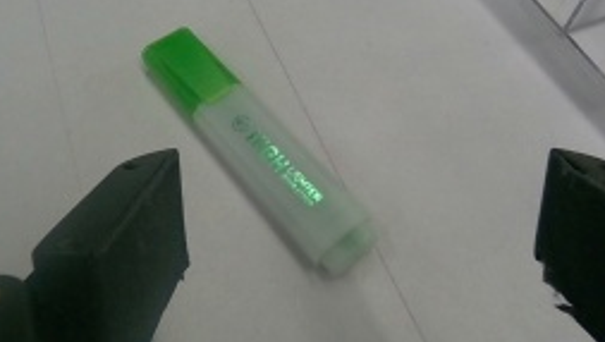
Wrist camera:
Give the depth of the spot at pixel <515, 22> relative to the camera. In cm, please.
about 24.0 cm
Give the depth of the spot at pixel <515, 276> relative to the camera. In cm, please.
about 18.2 cm
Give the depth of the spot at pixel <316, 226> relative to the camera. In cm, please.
about 17.3 cm
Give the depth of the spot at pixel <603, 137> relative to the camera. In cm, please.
about 21.0 cm
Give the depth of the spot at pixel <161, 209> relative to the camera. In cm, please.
about 8.8 cm
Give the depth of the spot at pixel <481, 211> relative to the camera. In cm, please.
about 19.3 cm
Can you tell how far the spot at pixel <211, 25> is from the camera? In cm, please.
about 23.6 cm
